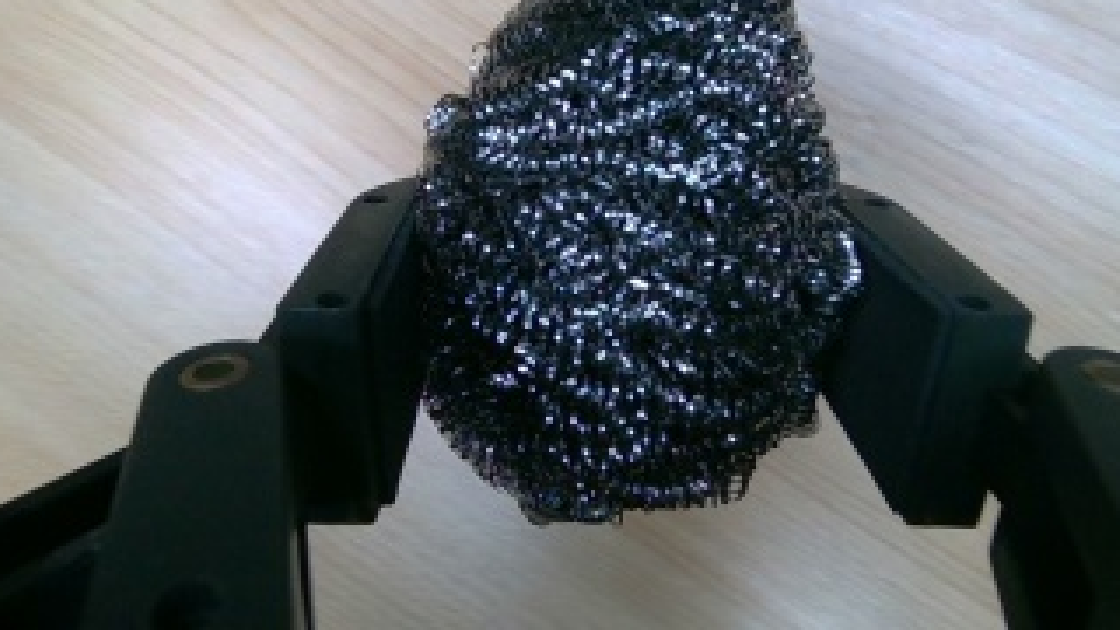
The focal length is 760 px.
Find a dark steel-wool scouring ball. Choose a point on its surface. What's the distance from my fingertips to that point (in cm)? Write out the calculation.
Where the fingertips would meet: at (614, 268), depth ≈ 11.2 cm
Dark steel-wool scouring ball: at (635, 229), depth ≈ 6.9 cm
Forward = object depth - fingertip depth = 6.9 - 11.2 = -4.3 cm
Right of the fingertips ≈ -0.2 cm
Down from the fingertips ≈ -0.7 cm
Distance = √(forward² + right² + down²) = √((-4.3)² + (-0.2)² + (-0.7)²) = 4.4 cm
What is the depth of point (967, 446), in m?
0.075
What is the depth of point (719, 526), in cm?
15.7
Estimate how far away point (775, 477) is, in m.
0.155
